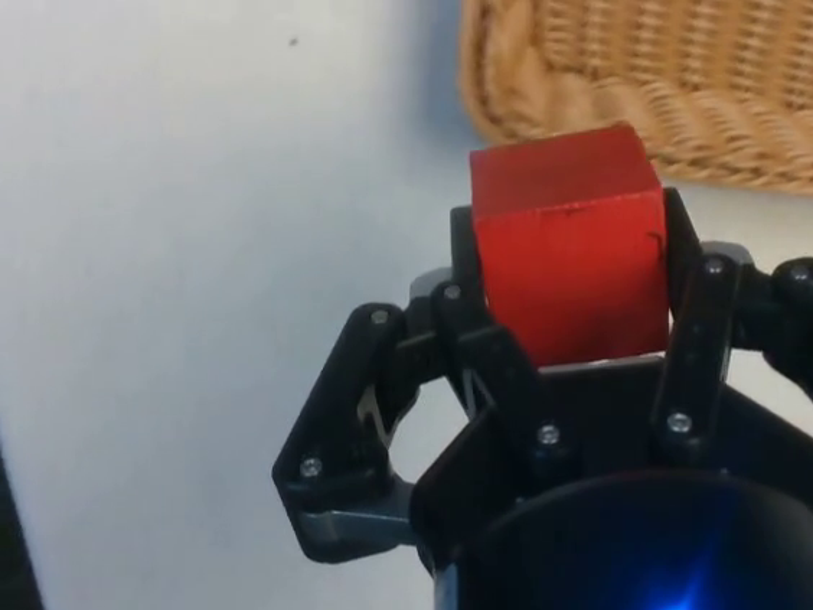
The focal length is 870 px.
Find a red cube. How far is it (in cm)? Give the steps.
Position in the image: (570, 237)
Edge pixels: (480, 265), (666, 233)
Span in the image = sqrt((666 - 480)^2 + (265 - 233)^2) = 189 px
Physical span ≈ 4.1 cm
Depth = focal length * physical span / span in the image = 870 * 4.1 / 189 = 18.9 cm
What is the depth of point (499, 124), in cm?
34.5
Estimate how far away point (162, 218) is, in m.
0.421
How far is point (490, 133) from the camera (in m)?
0.344
